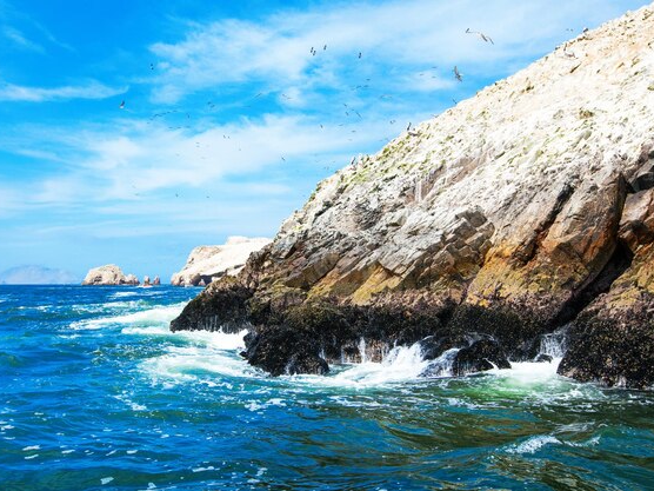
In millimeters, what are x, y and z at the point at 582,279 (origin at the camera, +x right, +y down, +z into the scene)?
(9604, 1281, 22453)

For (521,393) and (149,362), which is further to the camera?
(149,362)

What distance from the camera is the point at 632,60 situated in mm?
32188

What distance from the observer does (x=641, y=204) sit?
2143 centimetres

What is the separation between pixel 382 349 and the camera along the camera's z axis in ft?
81.8

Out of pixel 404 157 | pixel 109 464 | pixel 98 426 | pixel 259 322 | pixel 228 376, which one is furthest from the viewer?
pixel 404 157

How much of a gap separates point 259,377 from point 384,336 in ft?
20.9

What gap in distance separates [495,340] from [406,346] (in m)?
3.75

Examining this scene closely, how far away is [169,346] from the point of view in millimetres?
30780

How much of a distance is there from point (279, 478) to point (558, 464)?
503 cm

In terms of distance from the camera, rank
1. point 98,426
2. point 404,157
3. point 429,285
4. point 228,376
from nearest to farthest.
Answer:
point 98,426, point 228,376, point 429,285, point 404,157

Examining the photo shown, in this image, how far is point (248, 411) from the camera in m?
16.1

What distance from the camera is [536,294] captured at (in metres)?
22.9

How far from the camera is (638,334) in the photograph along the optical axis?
60.5 feet

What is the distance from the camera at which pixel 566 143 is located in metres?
27.7

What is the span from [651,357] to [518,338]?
520 centimetres

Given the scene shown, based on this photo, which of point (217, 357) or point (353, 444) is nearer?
point (353, 444)

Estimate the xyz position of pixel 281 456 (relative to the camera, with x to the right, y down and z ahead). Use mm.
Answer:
(-925, 4294, 12096)

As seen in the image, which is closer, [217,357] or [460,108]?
[217,357]

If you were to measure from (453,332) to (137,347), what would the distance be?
16328 millimetres

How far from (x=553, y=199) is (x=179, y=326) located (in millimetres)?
24443

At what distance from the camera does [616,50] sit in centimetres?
3480

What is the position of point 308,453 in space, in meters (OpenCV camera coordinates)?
(-0.38, 4.28, 12.19)
